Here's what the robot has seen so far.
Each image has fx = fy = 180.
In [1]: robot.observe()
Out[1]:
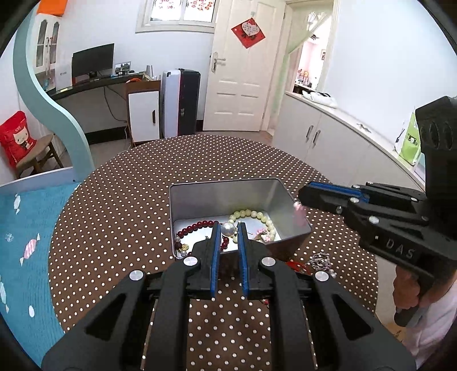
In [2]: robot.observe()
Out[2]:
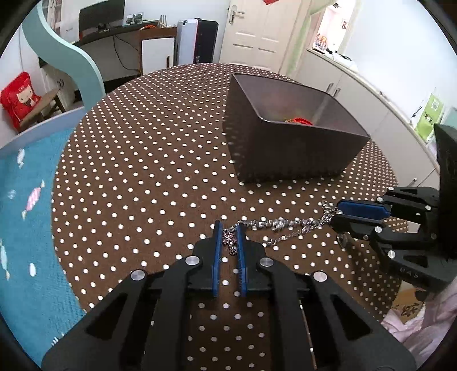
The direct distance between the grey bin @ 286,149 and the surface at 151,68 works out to one hundred fifty-three centimetres.
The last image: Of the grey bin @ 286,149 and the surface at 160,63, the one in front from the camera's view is the grey bin @ 286,149.
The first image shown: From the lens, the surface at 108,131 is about one hundred seventy-one centimetres away.
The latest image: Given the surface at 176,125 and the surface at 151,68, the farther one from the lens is the surface at 151,68.
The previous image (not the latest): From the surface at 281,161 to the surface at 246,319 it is thirty-five centimetres.
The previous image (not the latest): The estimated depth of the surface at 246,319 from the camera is fourteen centimetres.
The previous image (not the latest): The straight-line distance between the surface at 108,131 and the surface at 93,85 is seventy-eight centimetres.
